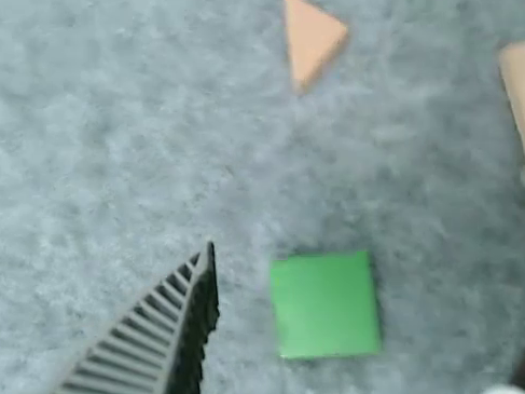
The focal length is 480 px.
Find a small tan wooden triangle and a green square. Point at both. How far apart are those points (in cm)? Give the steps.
Small tan wooden triangle: at (317, 34), depth ≈ 18.6 cm
Green square: at (321, 295), depth ≈ 16.8 cm
Difference across the image ≈ 9.6 cm
Depth difference = 18.6 - 16.8 = 1.8 cm
Total distance = sqrt(difference across the image^2 + depth difference^2) = sqrt(9.6^2 + 1.8^2) = 9.8 cm
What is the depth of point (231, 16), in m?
0.20
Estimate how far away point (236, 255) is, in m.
0.18
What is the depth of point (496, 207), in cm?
16.7
